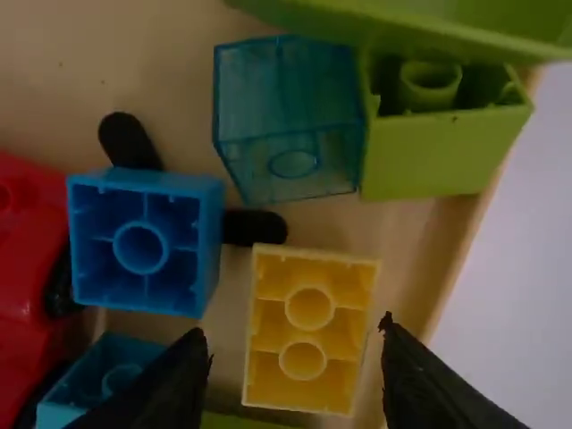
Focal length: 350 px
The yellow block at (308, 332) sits 4 inches from the camera.
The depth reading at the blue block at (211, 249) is 4 inches.
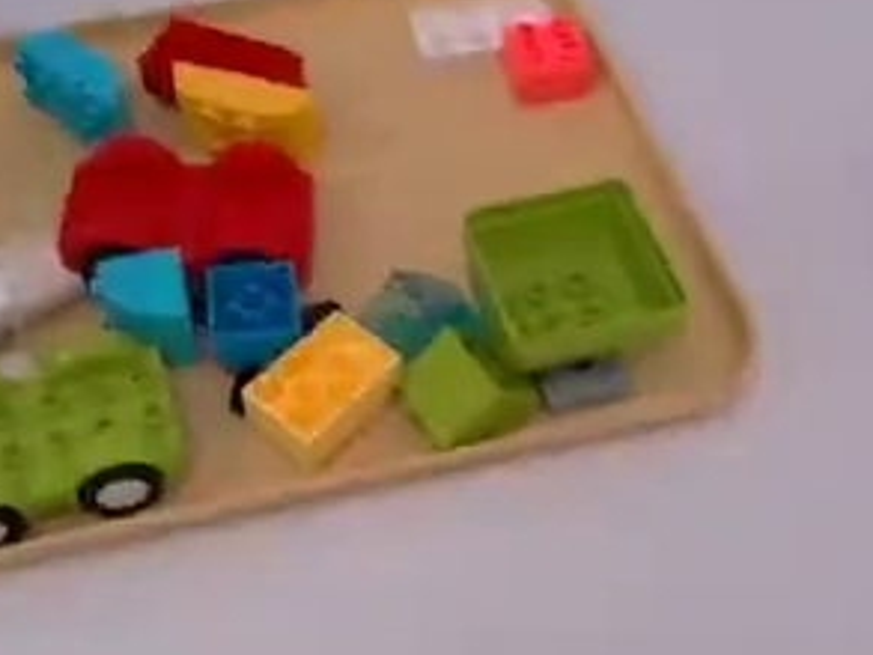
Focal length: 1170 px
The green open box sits 17 inches from the camera.
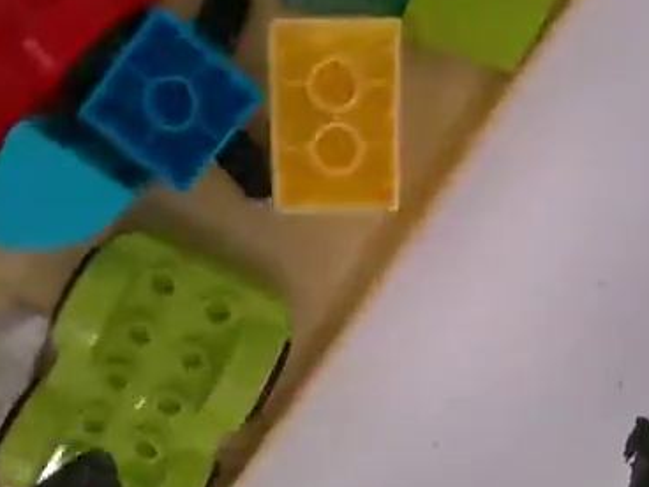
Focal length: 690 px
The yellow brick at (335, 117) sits 7 inches from the camera.
